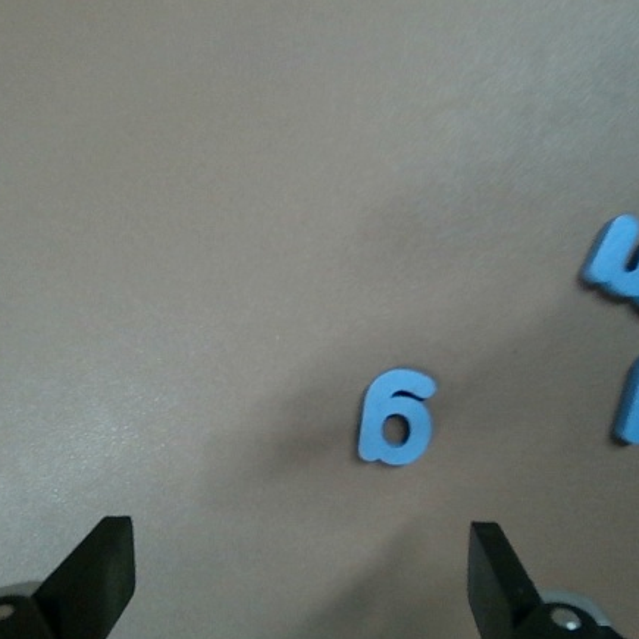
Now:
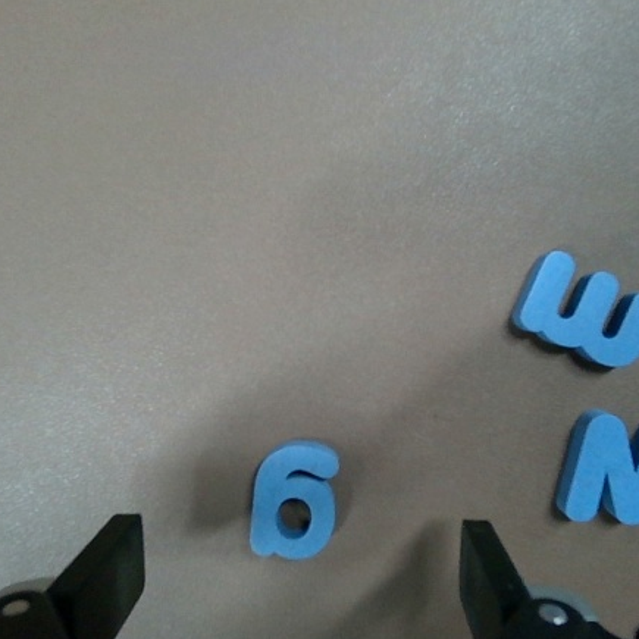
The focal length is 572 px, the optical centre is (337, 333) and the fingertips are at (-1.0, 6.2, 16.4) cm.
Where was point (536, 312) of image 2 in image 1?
[604, 266]
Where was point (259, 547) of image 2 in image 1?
[366, 453]
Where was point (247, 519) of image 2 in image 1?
[355, 431]
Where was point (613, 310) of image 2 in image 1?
out of view
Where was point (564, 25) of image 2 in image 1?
[634, 28]
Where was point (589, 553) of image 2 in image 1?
out of view
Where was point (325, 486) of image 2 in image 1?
[423, 405]
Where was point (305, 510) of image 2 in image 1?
[406, 424]
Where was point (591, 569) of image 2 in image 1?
out of view
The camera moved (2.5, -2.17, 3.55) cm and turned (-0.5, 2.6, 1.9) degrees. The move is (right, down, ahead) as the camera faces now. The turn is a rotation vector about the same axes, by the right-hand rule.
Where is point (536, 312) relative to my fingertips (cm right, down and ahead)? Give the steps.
In image 1: (604, 266)
Lens distortion: small
With the camera's turn undone = (604, 266) rotated by (0.5, -2.6, -1.9) degrees = (571, 254)
Shift in y = 254 - 312 = -58 px
Pixels from centre = 254 - 333 = -79 px
Depth = (focal length × move down - pixels from centre × move ahead) / shift = (572 × (-2.17) - (-79) × 3.55) / (-58) = (-1241.24 - (-280.45)) / (-58) = -960.79 / (-58) = 16.6 cm
Right of the camera = (x - centre x) × depth / focal length = (536 - 337) × 16.6 / 572 = 5.8 cm
Down from the camera = (y - centre y) × depth / focal length = (312 - 333) × 16.6 / 572 = -0.6 cm
Offset = (right, down, depth) - fingertips = (5.8, -0.6, 16.6) - (-1.0, 6.2, 16.4) = (6.8, -6.8, 0.2) cm
Would the fingertips close on that exact spot? no
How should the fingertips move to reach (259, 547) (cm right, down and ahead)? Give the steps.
In image 1: (366, 453)
Lens distortion: small
With the camera's turn undone = (366, 453) rotated by (0.5, -2.6, -1.9) degrees = (344, 447)
Shift in y = 447 - 547 = -100 px
Pixels from centre = 447 - 333 = 114 px
Depth = (focal length × move down - pixels from centre × move ahead) / shift = (572 × (-2.17) - 114 × 3.55) / (-100) = (-1241.24 - 404.7) / (-100) = -1645.94 / (-100) = 16.5 cm
Right of the camera = (x - centre x) × depth / focal length = (259 - 337) × 16.5 / 572 = -2.2 cm
Down from the camera = (y - centre y) × depth / focal length = (547 - 333) × 16.5 / 572 = 6.2 cm
Offset = (right, down, depth) - fingertips = (-2.2, 6.2, 16.5) - (-1.0, 6.2, 16.4) = (-1.2, 0.0, 0.1) cm
Would the fingertips close on that exact spot? yes
